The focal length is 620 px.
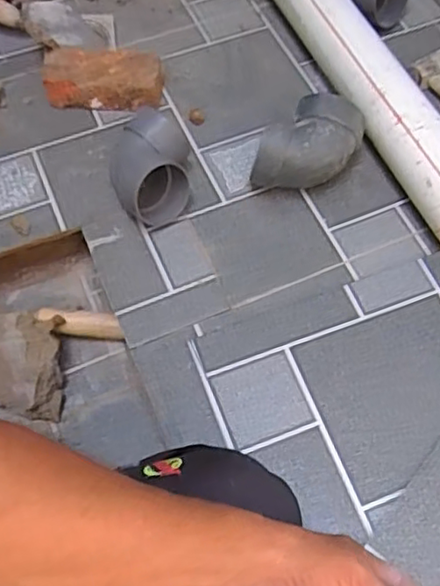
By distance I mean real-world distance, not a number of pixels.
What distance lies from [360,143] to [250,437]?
1.388 ft

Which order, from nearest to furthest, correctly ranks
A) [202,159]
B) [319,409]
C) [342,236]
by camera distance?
[319,409]
[342,236]
[202,159]

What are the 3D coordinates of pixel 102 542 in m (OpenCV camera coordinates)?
(-0.064, 0.140, 0.350)

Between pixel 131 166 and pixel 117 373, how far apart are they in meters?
0.26

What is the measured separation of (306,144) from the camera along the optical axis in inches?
30.29

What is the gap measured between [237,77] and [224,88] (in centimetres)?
2.9

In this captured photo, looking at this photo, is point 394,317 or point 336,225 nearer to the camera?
point 394,317

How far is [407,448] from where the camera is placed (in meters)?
0.62

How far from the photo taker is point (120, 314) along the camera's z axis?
0.75 metres

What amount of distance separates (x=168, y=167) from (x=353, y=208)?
0.790ft

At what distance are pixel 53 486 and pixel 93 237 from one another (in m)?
0.50

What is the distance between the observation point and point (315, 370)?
2.240ft

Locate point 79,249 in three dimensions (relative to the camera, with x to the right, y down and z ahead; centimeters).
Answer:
(-18.3, -5.6, 87.1)

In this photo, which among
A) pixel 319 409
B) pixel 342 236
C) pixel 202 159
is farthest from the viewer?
pixel 202 159

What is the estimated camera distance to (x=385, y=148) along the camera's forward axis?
801 millimetres

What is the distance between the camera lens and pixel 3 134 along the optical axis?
91.8 cm

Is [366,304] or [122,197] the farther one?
[122,197]

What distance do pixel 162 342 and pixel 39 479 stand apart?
1.275 feet

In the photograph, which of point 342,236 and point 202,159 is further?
point 202,159

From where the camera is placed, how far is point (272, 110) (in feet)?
2.97

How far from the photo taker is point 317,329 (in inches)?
27.93

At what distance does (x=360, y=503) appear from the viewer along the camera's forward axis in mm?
599

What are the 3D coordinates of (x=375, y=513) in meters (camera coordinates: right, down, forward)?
(0.155, 0.220, 0.591)
